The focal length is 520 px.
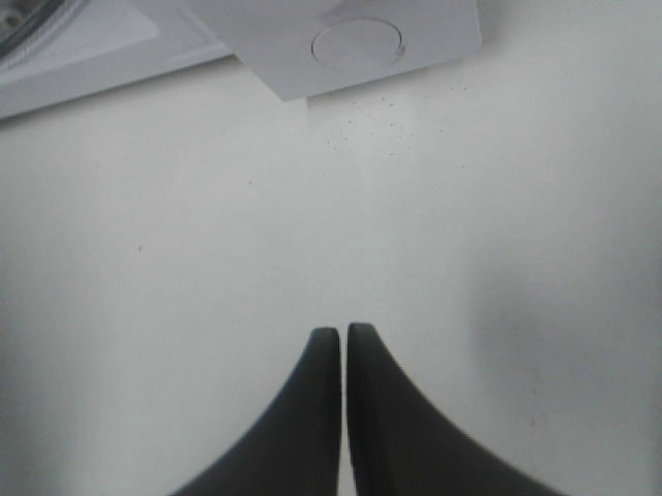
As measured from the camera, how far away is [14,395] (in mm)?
267

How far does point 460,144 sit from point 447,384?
0.331 ft

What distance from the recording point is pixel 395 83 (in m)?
0.243

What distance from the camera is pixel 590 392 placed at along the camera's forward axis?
0.189 meters

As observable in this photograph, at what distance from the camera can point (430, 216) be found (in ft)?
0.727

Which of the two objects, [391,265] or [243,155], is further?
[243,155]

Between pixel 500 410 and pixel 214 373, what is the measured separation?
12.2 centimetres

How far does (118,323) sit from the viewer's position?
0.257m

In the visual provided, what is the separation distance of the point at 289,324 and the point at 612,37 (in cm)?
18.2

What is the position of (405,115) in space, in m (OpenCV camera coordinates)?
(0.034, -0.052, 0.237)

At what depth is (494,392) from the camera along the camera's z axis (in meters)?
0.198

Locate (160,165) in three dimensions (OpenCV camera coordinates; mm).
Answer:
(-90, -33, 273)

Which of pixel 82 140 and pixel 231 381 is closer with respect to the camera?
pixel 231 381

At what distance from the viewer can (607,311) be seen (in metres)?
0.193

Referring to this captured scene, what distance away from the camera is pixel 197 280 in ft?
0.818

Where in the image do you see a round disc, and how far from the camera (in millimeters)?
(357, 42), 180 millimeters

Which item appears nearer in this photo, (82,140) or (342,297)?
(342,297)

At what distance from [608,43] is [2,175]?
1.070ft
